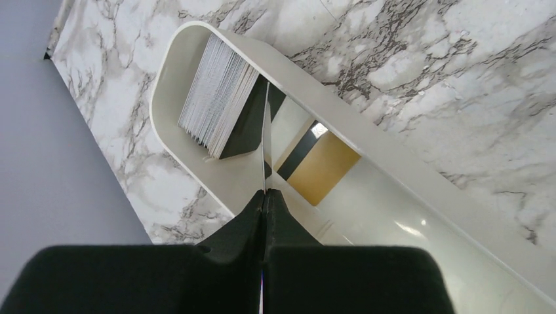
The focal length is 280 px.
Query: Please determine how far apart pixel (336, 243) and pixel (306, 59) are.
Options: 15.8 cm | 8.5 cm | 29.3 cm
Result: 15.8 cm
Query: Which is closest to the camera between pixel (71, 96) and pixel (450, 108)?
Options: pixel (71, 96) | pixel (450, 108)
Result: pixel (450, 108)
Query: What is the depth value of pixel (306, 59)?
Options: 23.8 cm | 16.5 cm
Result: 23.8 cm
Query: What's the range from the camera to pixel (259, 28)?
Options: 25.4 cm | 15.7 cm
Result: 25.4 cm
Query: What distance is pixel (336, 243) from the camera at?
Options: 24.5 cm | 5.4 cm | 52.3 cm | 11.4 cm
Result: 24.5 cm
Query: Please report the distance between the lens and pixel (309, 103).
Options: 6.5 cm | 4.1 cm | 10.5 cm | 16.9 cm
Result: 16.9 cm
Query: How much is the distance from pixel (259, 28) to pixel (450, 108)?
Options: 9.1 cm | 31.8 cm | 17.1 cm
Result: 17.1 cm
